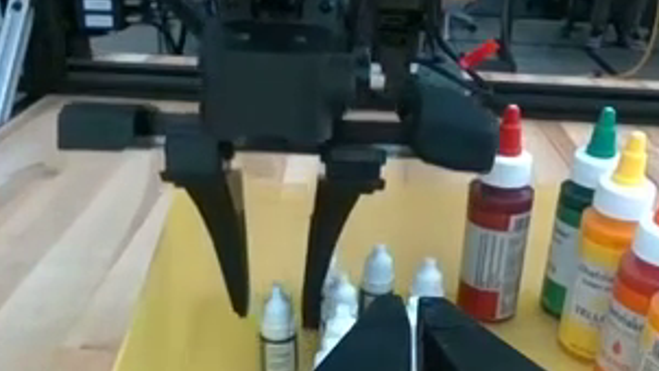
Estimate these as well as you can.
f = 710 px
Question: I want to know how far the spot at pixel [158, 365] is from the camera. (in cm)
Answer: 30.9 centimetres

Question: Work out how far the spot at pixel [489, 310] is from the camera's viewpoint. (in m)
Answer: 0.391 metres

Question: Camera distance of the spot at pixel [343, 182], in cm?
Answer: 30.2 centimetres

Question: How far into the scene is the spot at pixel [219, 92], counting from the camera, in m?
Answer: 0.264 metres

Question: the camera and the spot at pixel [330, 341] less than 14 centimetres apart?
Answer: no

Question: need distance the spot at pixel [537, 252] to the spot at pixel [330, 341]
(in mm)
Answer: 162 millimetres

